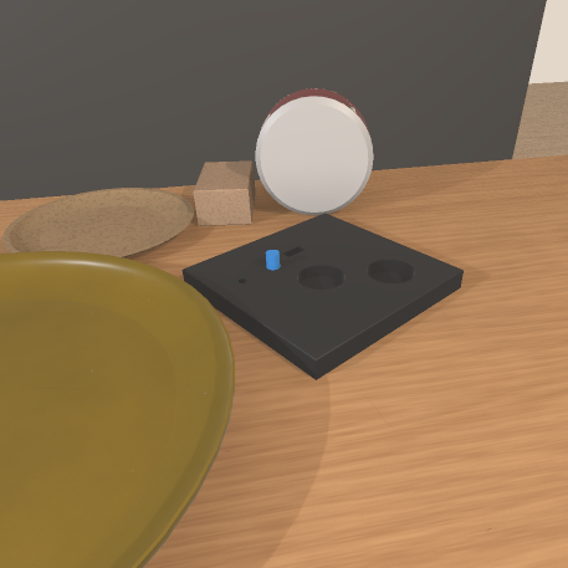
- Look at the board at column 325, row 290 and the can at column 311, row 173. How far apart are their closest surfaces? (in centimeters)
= 2.0
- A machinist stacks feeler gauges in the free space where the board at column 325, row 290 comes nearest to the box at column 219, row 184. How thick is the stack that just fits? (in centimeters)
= 4.3
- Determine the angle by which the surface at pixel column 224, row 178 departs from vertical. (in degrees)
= 90
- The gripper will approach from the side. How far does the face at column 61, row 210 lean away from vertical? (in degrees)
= 70
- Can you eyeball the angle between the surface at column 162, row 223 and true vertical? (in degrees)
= 86
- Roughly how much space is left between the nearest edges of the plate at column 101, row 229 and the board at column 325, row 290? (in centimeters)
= 4.4
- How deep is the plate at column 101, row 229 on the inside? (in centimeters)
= 0.7
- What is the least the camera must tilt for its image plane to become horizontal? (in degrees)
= 59
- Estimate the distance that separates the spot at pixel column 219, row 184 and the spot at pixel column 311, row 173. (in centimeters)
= 6.8
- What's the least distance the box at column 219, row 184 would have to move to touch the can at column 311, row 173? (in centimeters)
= 0.9
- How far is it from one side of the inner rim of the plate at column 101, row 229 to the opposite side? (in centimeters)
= 12.1
